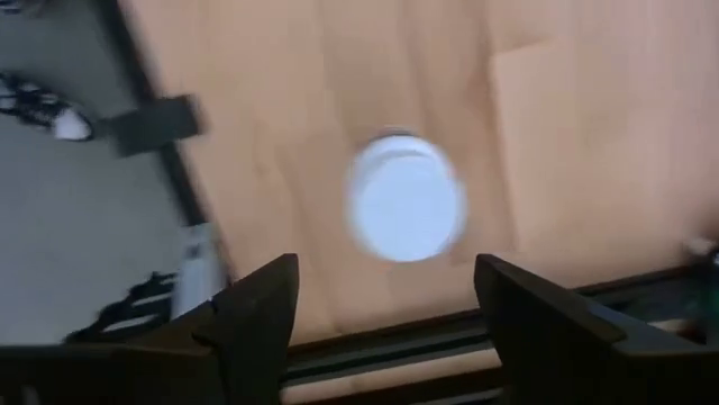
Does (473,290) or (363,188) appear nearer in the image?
(363,188)

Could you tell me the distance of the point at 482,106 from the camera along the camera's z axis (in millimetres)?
218

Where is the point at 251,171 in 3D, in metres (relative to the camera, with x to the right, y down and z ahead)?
(-0.068, -0.022, 0.233)

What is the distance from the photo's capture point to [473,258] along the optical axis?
24.8 centimetres

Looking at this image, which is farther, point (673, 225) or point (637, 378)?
point (673, 225)

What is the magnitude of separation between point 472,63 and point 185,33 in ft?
0.550

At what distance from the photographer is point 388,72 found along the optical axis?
214mm

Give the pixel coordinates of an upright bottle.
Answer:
(406, 203)

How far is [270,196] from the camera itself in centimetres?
23.8

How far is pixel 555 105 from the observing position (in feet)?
0.713

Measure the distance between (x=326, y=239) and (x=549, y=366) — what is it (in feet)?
0.603

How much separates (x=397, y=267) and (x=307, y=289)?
0.215 feet

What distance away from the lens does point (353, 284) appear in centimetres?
25.6

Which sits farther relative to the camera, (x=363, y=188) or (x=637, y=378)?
(x=363, y=188)

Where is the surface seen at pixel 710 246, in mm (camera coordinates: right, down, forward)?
(230, 27, 234)

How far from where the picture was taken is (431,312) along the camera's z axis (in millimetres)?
262

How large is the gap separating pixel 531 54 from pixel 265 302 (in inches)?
8.23

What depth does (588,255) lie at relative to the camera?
0.808 ft
